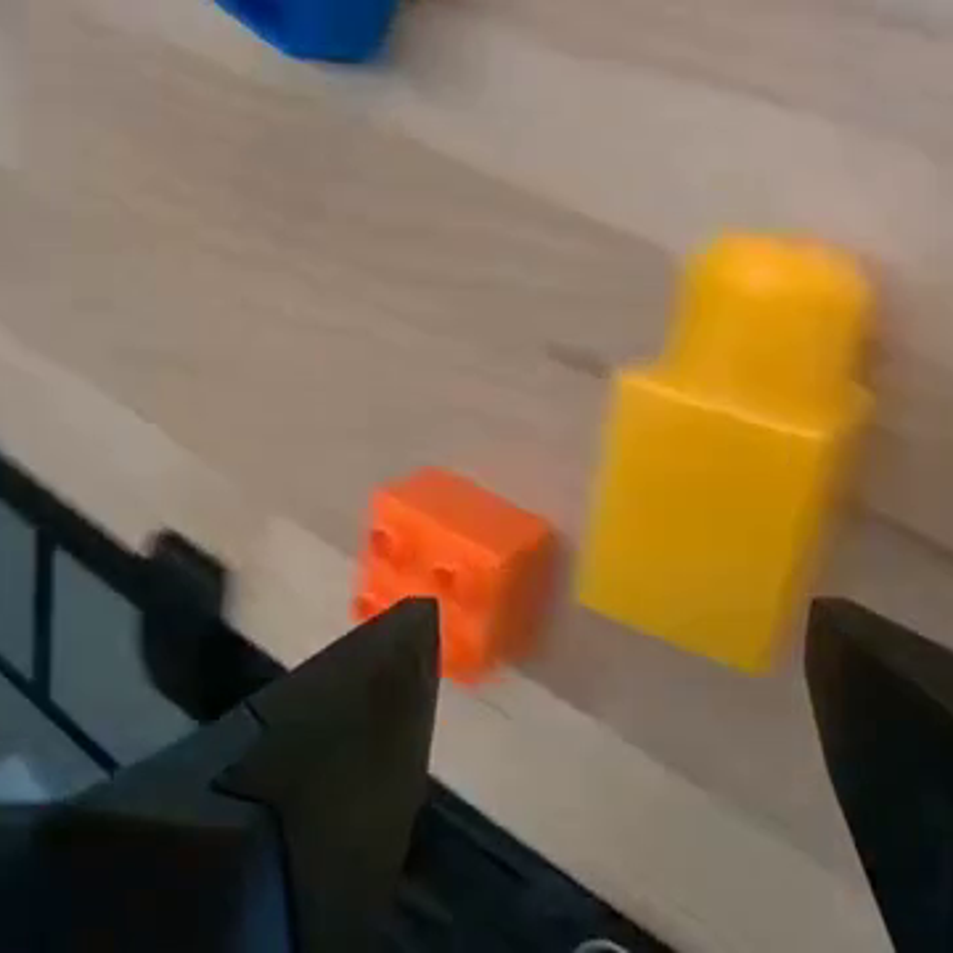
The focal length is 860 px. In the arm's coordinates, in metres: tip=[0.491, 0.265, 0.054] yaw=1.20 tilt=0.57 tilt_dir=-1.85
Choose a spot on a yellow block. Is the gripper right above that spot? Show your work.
Yellow block: pixel (724, 491)
Where the gripper would land: (680, 571)
Offset right in the image ≈ 0.005 m
Offset up in the image ≈ 0.014 m
Image right, in the arm's axes = (cos(yaw), sin(yaw)) = (cos(1.20), sin(1.20)) = (0.362, 0.932)
Image up, in the arm's axes = (-sin(yaw), cos(yaw)) = (-0.932, 0.362)
Move = offset right · image right + offset up · image up = 0.005 · (0.362, 0.932) + 0.014 · (-0.932, 0.362) = (-0.011, 0.010) m
New position = tip + move = (0.491, 0.265) + (-0.011, 0.010) = (0.480, 0.275) m
Distance to move = √((-0.011)² + 0.010²) = 0.015 m
Lined up (within 0.02 m)? 0.015 < 0.02, so yes
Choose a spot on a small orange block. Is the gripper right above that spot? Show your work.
Small orange block: pixel (453, 570)
Where the gripper would land: (680, 571)
Offset right in the image ≈ -0.047 m
Offset up in the image ≈ -0.017 m
Image right, in the arm's axes = (cos(yaw), sin(yaw)) = (cos(1.20), sin(1.20)) = (0.362, 0.932)
Image up, in the arm's axes = (-sin(yaw), cos(yaw)) = (-0.932, 0.362)
Move = offset right · image right + offset up · image up = -0.047 · (0.362, 0.932) + (-0.017) · (-0.932, 0.362) = (-0.001, -0.050) m
New position = tip + move = (0.491, 0.265) + (-0.001, -0.050) = (0.490, 0.215) m
Distance to move = √((-0.001)² + (-0.050)²) = 0.050 m
Lined up (within 0.02 m)? 0.050 ≥ 0.02, so no
